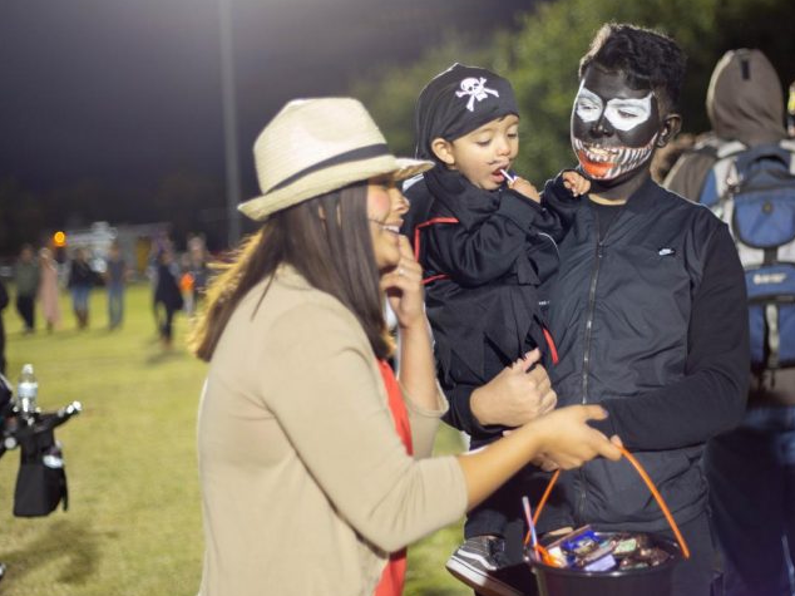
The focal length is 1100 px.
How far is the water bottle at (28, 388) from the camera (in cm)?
589.5
